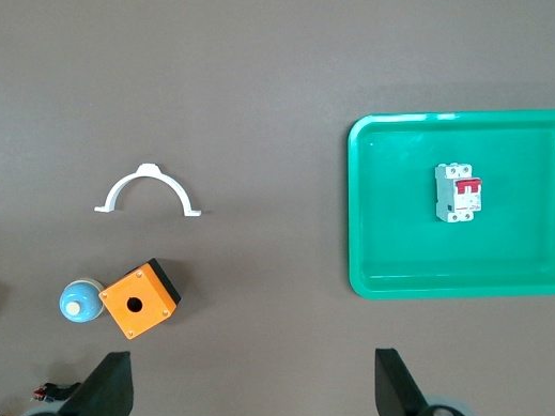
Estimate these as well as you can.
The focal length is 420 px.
What's the distance from my viewpoint to the surface at <249, 291>? (in m) Digits only.
Answer: 0.625
Looking at this photo, is the surface at <440, 413> or the surface at <267, 95> farther from where the picture was taken?
Answer: surface at <267, 95>
In this image, is the surface at <204, 318> over 1 metre away from the camera? Reply YES or NO.
Answer: NO
Tell me the distance from the camera to the surface at <159, 294>. (in m) Digits only.
Answer: 0.566
If you measured straight from the surface at <495, 303> to the surface at <204, 318> with a ruler, what would you get? (in m) Digits only.
Answer: 0.442
How much distance lies between the surface at <358, 13> and the surface at <249, 291>, point to point? (in m) Digits only.
Answer: 0.428
Let me know the depth of the surface at <358, 13>. (in m) Digits only.
Answer: 0.567
